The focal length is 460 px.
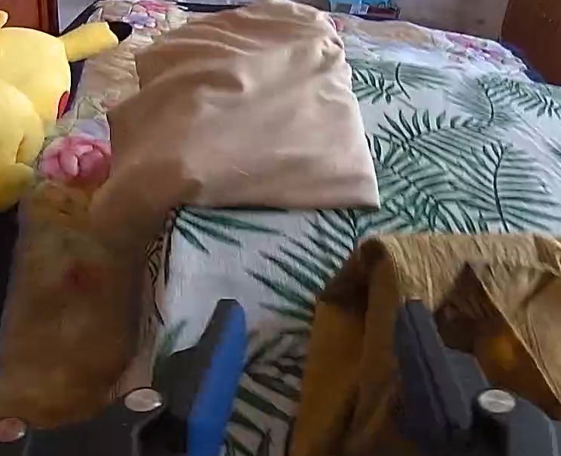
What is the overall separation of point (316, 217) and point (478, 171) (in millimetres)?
142

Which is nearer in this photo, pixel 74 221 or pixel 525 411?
pixel 525 411

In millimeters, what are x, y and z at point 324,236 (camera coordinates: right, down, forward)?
(24, 5, 250)

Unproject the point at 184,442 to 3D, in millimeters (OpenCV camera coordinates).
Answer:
(-16, 35, 70)

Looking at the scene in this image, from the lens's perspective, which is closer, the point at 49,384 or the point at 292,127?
the point at 292,127

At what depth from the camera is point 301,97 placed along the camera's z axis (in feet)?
0.995

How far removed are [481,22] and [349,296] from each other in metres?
2.380

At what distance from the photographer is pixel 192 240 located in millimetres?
236

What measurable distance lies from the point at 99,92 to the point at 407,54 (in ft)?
2.917

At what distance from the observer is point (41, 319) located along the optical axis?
1.453 ft

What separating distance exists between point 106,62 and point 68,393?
77.1 cm

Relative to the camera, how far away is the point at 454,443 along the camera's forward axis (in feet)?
0.222

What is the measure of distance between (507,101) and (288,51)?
0.243 meters

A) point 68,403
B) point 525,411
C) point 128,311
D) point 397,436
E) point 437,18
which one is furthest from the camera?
point 437,18

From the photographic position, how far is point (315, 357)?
0.613 ft

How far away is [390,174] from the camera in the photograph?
30.1cm

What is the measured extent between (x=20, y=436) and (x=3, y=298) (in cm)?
47.2

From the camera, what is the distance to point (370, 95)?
0.391 m

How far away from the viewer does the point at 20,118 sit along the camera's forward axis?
503 millimetres

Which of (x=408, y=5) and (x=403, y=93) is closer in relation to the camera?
(x=403, y=93)

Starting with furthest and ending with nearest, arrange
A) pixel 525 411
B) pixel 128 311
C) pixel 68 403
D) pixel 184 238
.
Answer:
pixel 128 311 > pixel 68 403 > pixel 184 238 > pixel 525 411

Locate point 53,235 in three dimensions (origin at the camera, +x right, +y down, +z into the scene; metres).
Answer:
(-0.275, 0.013, 0.515)

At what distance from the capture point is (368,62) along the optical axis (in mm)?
449
